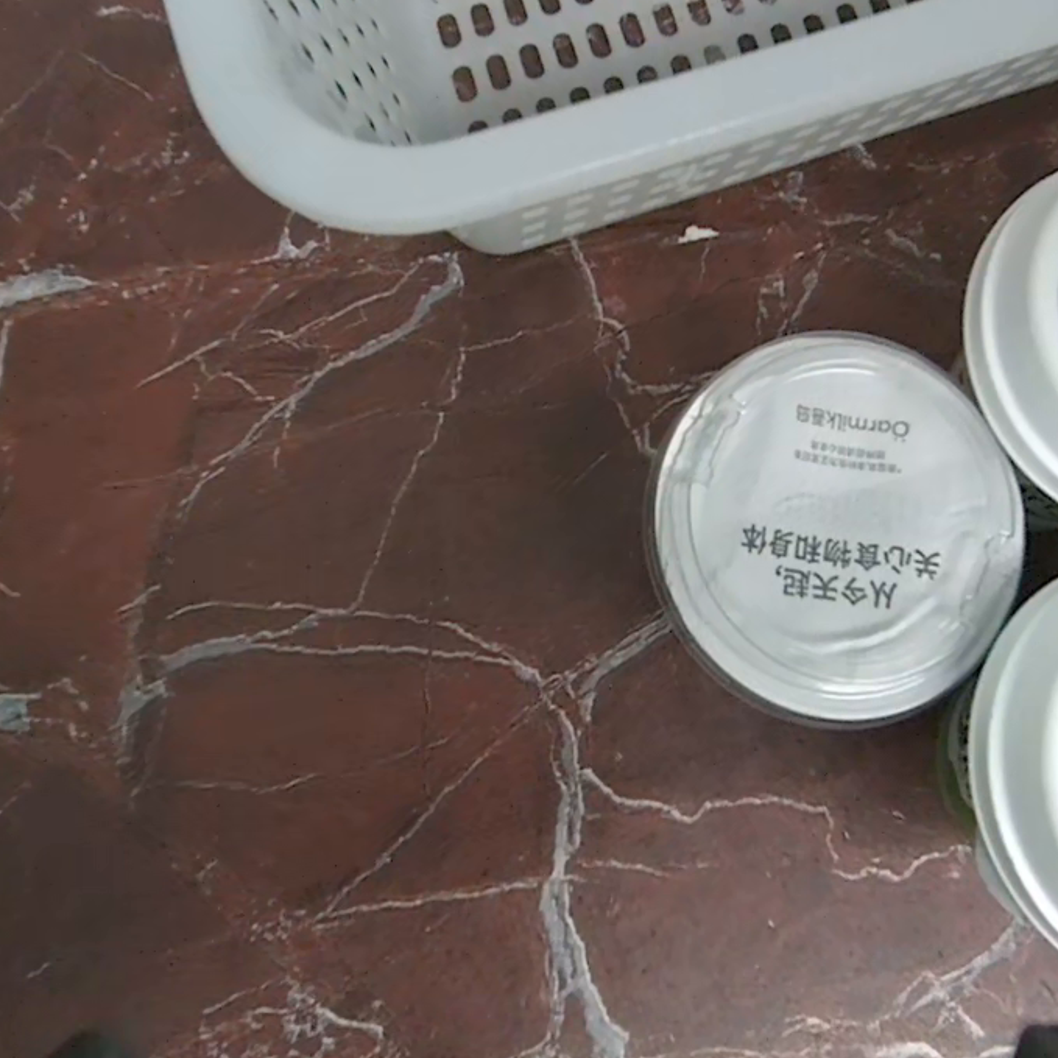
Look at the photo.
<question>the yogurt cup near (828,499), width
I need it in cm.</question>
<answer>7.0 centimetres</answer>
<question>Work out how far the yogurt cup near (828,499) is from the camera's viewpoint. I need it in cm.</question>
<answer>20.8 centimetres</answer>
